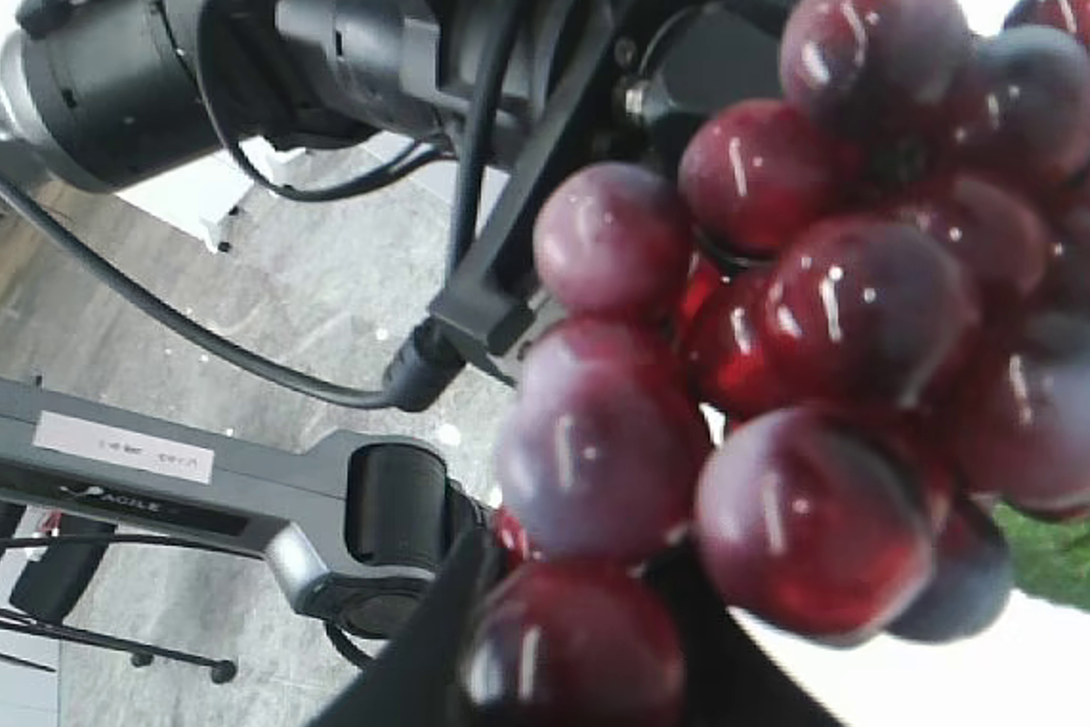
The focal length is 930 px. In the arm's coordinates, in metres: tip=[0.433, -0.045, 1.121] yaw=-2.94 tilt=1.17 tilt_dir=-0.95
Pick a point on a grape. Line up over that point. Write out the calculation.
Grape: pixel (821, 556)
Spot straight below the gripper: below the picture
Error right in the picture: about 0.043 m
Error up in the picture: about -0.015 m (measured in the arm's xy plane; from this camera angle, the point appears above the landing spot)
Picture right, in the arm's axes = (cos(yaw), sin(yaw)) = (cos(-2.94), sin(-2.94)) = (-0.980, -0.200)
Picture up, in the arm's axes = (-sin(yaw), cos(yaw)) = (0.200, -0.980)
Move = error right * picture right + error up * picture up = 0.043 * (-0.980, -0.200) + (-0.015) * (0.200, -0.980) = (-0.045, 0.006) m
Target = tip + move = (0.433, -0.045) + (-0.045, 0.006) = (0.388, -0.039) m
Distance to move = sqrt((-0.045)^2 + 0.006^2) = 0.045 m
Lined up to begin with (within 0.02 m)? 0.045 >= 0.02, so no
